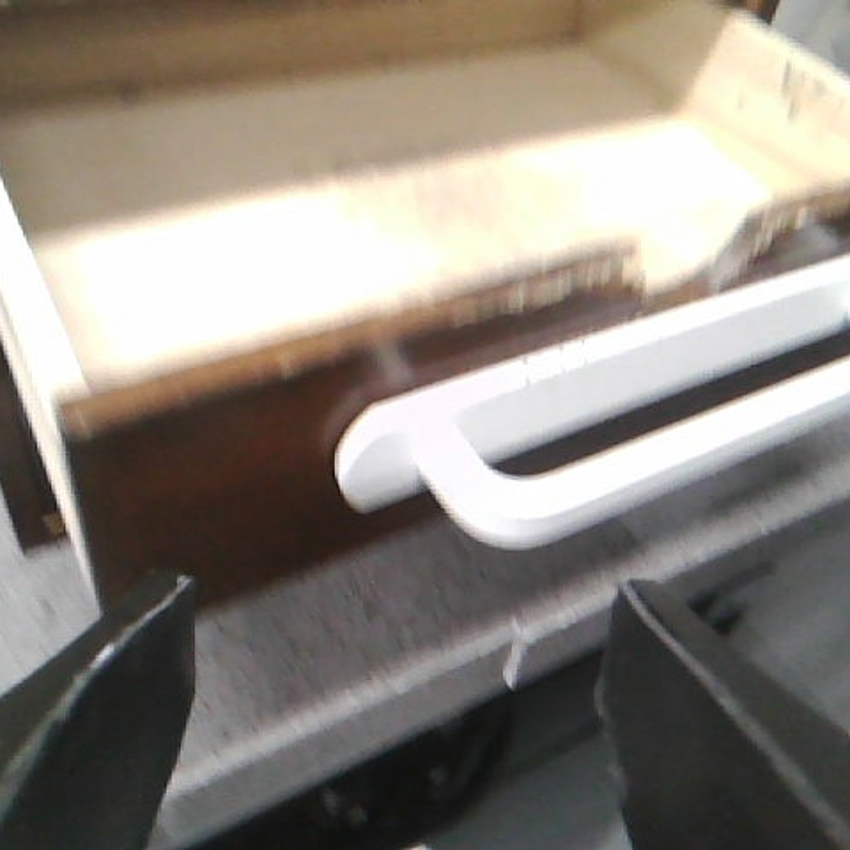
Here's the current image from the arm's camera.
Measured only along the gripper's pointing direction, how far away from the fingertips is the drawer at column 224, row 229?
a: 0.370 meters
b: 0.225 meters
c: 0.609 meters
b

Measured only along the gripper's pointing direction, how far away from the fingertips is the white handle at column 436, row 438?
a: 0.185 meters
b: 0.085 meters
b

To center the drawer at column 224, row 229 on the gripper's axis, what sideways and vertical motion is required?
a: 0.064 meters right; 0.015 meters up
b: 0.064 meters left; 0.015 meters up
b

